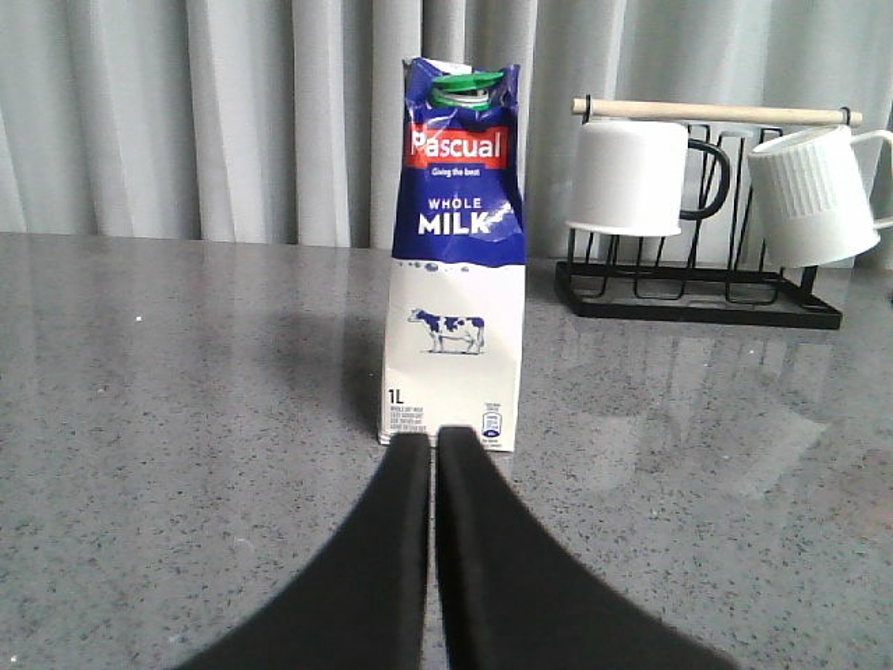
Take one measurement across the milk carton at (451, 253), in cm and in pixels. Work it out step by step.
Physical size ≈ 6.5 cm
Edges: (392, 250), (525, 258)
Apparent size = sqrt((525 - 392)^2 + (258 - 250)^2) = 133 px
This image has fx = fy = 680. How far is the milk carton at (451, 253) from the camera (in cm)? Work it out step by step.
Distance = focal length * physical size / apparent size = 680 * 6.5 / 133 = 33.2 cm
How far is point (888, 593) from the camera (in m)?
0.280
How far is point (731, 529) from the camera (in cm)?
31.7
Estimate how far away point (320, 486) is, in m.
0.330
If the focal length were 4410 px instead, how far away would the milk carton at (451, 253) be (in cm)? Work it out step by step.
Distance = focal length * physical size / apparent size = 4410 * 6.5 / 133 = 215.5 cm
